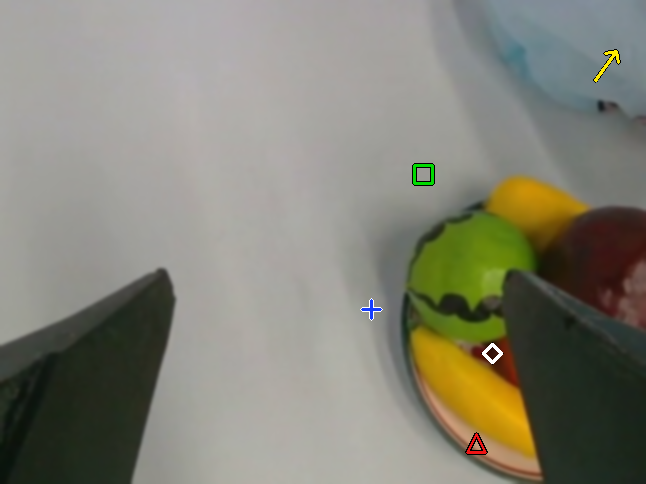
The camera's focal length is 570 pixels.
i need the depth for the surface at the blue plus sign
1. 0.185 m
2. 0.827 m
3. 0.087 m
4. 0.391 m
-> 4
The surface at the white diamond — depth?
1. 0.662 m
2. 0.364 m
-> 2
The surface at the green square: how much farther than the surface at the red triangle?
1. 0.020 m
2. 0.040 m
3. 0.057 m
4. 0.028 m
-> 3
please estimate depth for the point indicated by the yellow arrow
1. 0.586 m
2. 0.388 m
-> 2
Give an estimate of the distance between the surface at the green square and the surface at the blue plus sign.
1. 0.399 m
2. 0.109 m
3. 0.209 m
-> 2
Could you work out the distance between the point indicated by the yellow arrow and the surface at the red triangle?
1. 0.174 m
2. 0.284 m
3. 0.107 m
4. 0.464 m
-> 2
